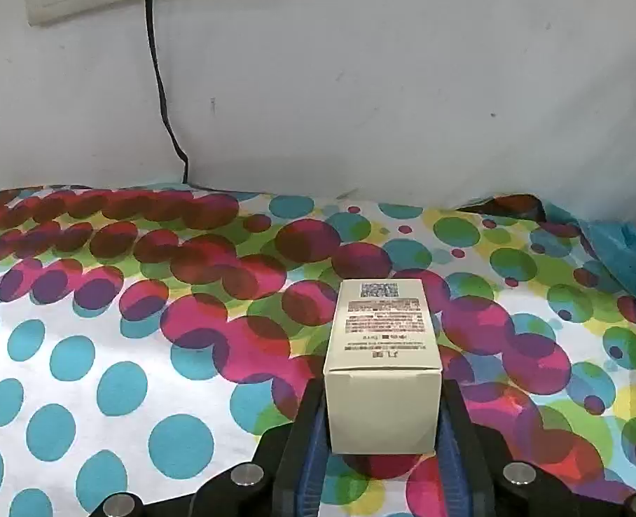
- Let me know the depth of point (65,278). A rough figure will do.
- 20 centimetres
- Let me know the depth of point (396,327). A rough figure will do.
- 11 centimetres
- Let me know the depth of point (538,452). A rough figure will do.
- 13 centimetres
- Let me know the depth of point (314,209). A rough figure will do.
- 23 centimetres
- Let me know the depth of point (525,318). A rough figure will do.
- 17 centimetres
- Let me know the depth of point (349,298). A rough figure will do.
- 12 centimetres
